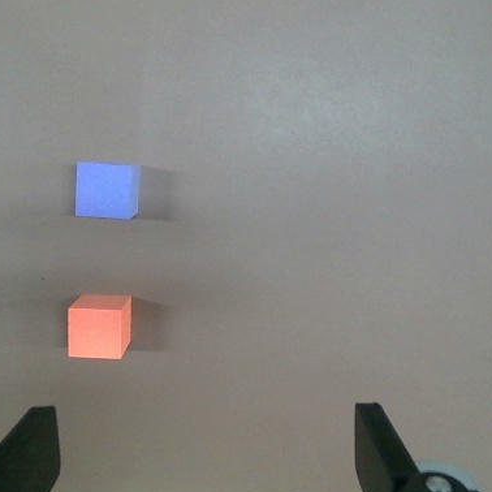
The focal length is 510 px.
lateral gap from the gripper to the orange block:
Left 14.8 cm.
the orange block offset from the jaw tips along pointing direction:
41.3 cm.
